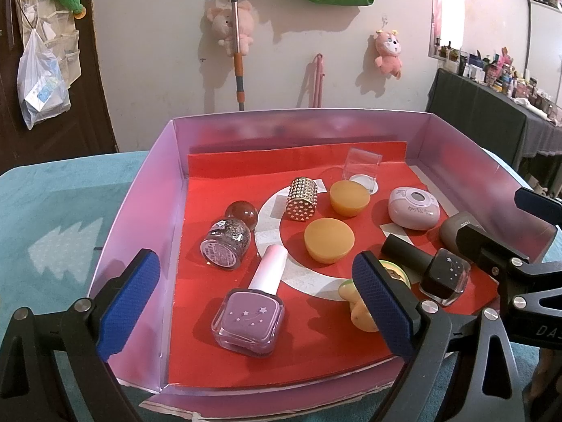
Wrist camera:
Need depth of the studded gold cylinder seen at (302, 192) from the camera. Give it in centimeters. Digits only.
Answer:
20
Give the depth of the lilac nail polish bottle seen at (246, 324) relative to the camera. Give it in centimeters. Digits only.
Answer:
12
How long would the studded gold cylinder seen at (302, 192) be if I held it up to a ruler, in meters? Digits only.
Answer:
0.04
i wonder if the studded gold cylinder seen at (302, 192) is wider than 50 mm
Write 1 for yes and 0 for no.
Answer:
0
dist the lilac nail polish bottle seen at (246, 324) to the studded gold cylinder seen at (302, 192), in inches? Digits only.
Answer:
5
